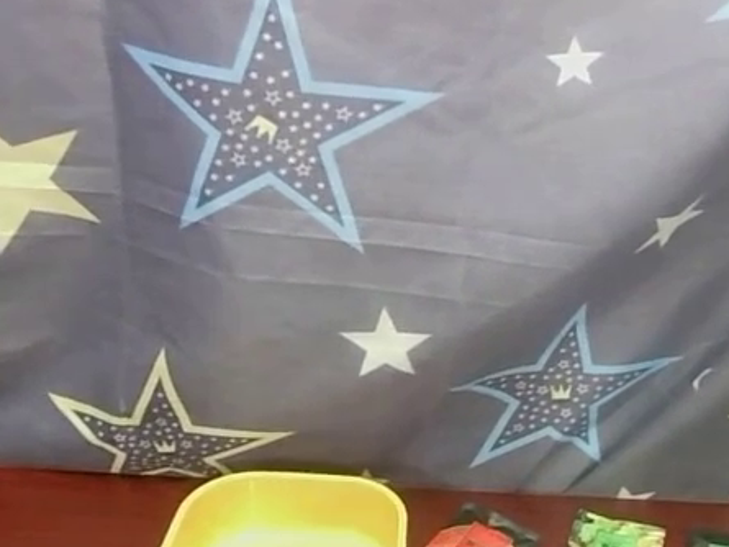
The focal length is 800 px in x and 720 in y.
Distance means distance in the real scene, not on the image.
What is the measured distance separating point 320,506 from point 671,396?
0.310 m

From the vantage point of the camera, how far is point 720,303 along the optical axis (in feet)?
2.007

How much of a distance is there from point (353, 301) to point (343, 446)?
0.170 metres

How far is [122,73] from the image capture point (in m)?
0.555

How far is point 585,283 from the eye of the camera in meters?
0.573

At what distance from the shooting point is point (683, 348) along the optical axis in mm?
637

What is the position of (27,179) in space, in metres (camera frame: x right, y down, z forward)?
(-0.223, -0.069, 0.607)

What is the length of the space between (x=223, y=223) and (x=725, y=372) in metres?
0.403

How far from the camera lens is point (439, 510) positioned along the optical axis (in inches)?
26.79

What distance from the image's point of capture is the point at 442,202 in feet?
1.766

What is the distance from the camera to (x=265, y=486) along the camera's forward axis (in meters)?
0.606

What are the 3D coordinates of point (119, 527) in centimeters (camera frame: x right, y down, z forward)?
(-18.9, 22.4, 66.8)

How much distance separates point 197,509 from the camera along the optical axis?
1.923ft

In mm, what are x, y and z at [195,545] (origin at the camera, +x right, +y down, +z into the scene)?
(-115, 212, 582)

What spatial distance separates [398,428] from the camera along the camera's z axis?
2.165 feet
